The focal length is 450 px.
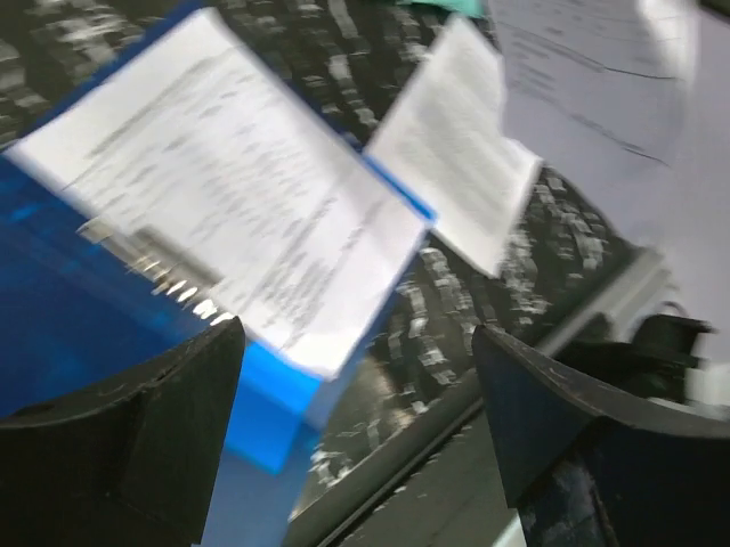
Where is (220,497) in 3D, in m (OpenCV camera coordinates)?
(-0.109, 0.163, 0.328)

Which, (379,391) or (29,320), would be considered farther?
(379,391)

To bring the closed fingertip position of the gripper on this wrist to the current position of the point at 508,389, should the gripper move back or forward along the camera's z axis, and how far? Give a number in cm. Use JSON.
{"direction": "back", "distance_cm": 3.1}

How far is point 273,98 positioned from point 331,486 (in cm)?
35.6

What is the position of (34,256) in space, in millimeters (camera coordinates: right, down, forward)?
(-230, -14, 305)

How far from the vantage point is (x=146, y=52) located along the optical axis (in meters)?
0.367

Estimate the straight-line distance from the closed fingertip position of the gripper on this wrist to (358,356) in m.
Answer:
0.270

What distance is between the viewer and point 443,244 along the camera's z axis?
1.618 feet

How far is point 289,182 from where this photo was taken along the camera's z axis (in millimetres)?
410

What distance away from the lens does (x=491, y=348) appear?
13.5cm

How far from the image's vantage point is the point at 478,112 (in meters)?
0.560

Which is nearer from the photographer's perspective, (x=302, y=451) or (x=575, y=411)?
(x=575, y=411)

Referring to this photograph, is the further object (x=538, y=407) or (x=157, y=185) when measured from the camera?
(x=157, y=185)

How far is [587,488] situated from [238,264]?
0.334 metres

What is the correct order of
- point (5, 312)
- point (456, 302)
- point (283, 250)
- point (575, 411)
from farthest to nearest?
point (456, 302), point (283, 250), point (5, 312), point (575, 411)

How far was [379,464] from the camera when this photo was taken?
41.3cm

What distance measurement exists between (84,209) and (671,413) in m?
0.368

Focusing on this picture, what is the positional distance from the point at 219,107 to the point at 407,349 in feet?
0.936

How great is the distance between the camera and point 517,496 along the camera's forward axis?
4.36 inches

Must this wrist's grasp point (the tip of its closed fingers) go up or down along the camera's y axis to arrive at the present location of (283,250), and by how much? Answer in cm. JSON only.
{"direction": "up", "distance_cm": 4.4}

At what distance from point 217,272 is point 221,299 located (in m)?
0.022

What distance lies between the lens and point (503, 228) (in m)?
0.546

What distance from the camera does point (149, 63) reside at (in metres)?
0.366

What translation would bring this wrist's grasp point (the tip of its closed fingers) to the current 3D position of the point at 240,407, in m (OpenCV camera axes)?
(-0.098, 0.083, 0.200)

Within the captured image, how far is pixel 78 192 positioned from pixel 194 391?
29.3cm

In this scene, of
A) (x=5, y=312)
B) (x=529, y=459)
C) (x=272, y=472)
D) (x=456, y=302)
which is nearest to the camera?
(x=529, y=459)

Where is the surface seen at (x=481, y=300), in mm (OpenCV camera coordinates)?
(131, 26, 508)
